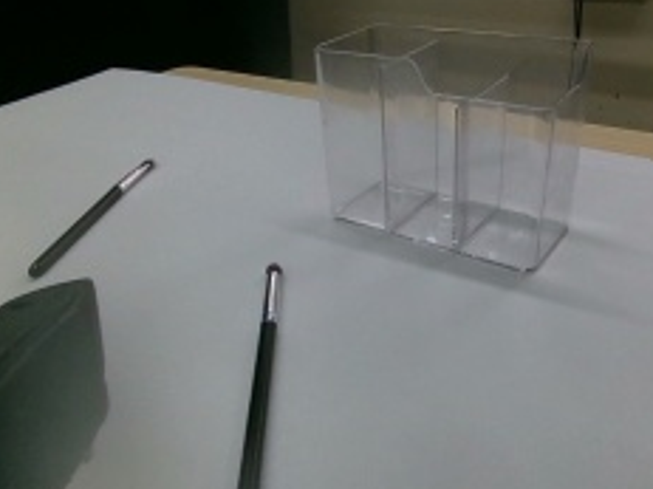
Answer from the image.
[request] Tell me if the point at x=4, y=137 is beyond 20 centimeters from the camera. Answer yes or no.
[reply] yes
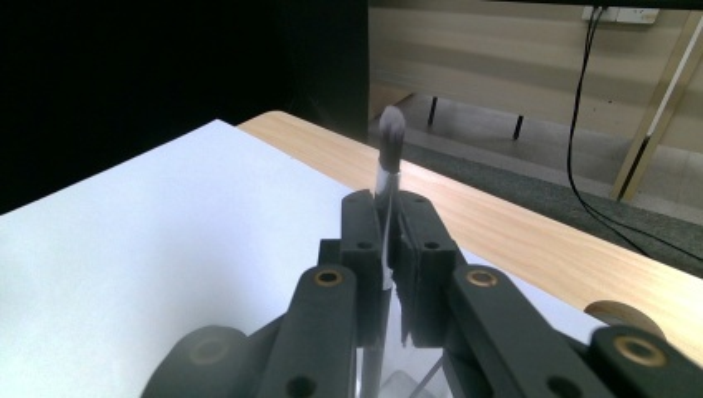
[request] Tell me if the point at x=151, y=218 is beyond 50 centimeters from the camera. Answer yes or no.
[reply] no
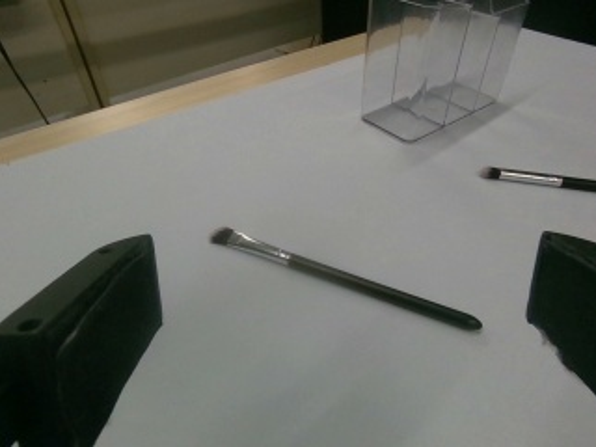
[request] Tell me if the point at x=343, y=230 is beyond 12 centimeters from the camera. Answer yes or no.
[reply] yes
